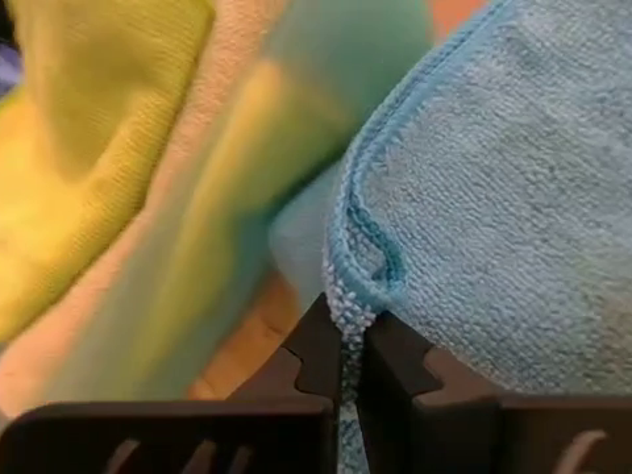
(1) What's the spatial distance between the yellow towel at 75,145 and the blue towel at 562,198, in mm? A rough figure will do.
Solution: 162
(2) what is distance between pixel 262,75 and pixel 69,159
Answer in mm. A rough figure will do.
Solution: 85
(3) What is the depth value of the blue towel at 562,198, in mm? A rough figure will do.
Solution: 115
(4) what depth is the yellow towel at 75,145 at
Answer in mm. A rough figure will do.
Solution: 156
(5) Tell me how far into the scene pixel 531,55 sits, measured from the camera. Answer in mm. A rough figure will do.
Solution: 123
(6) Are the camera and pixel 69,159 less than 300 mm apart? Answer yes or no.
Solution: Yes.
